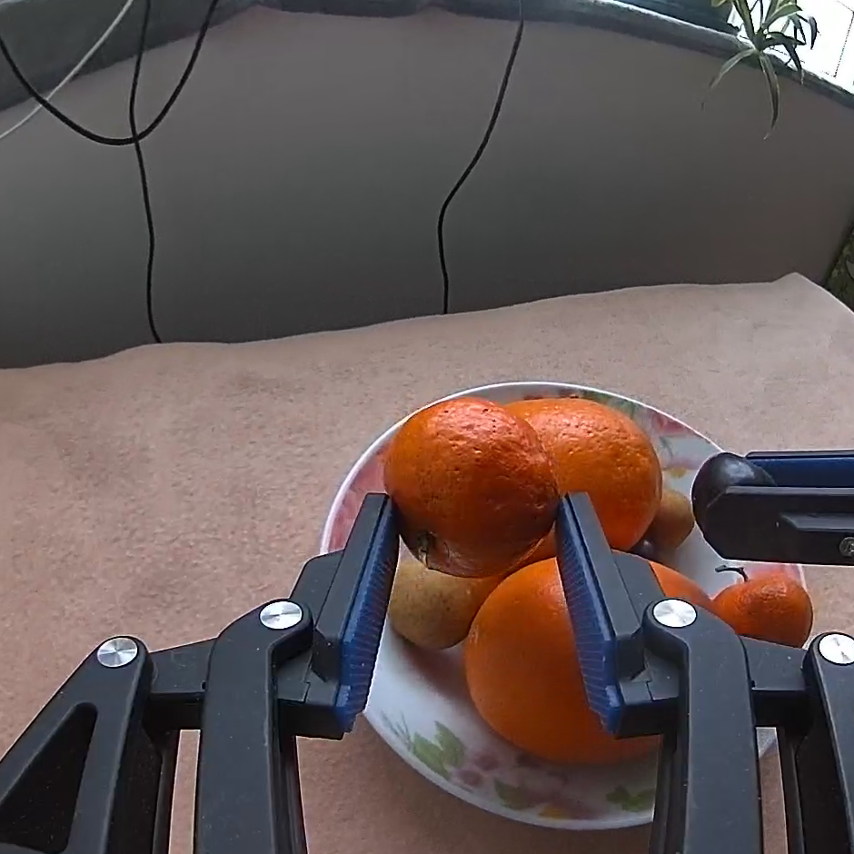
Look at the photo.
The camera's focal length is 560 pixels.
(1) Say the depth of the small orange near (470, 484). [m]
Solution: 0.105 m
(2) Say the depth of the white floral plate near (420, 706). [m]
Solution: 0.139 m
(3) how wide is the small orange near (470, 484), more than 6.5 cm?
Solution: no
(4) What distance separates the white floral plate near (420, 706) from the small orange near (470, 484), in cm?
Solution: 8.3 cm
